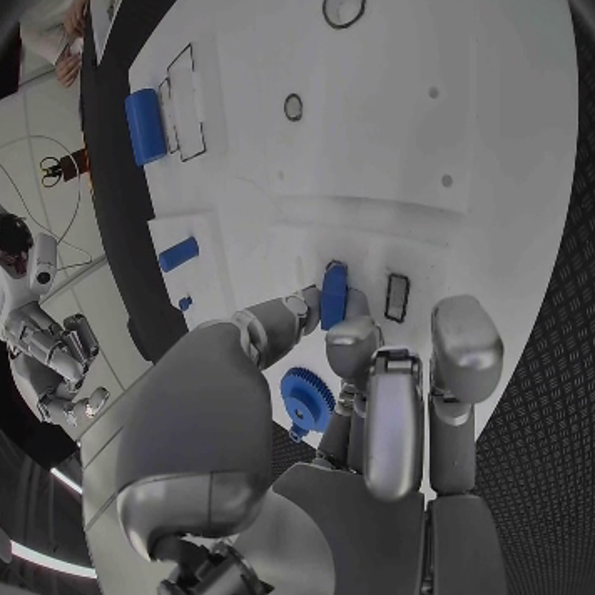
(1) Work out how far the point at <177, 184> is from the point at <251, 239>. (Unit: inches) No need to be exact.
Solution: 4
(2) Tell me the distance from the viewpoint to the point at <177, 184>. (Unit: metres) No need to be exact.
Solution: 0.21
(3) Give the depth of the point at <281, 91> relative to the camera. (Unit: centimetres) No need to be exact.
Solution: 11
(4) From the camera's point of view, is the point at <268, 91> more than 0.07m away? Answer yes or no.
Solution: Yes
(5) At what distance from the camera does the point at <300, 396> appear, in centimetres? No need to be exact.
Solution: 18
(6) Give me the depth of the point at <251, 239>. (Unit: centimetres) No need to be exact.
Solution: 17
